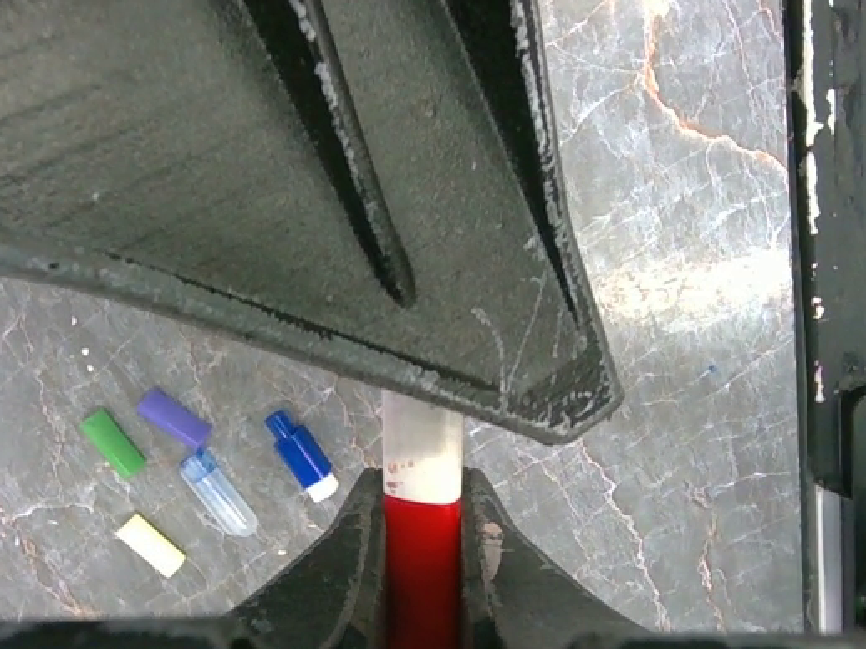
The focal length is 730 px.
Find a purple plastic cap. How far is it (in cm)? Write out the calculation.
Position in the image: (161, 408)
Edge pixels: (144, 398), (205, 440)
Span in pixels = √((205 − 144)² + (440 − 398)²) = 74 px
True span ≈ 3.0 cm
Distance = focal length × true span ÷ span in pixels = 730 × 3.0 ÷ 74 = 29.6 cm
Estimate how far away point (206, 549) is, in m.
0.33
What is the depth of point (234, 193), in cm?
7.4
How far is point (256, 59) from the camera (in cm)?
7.3
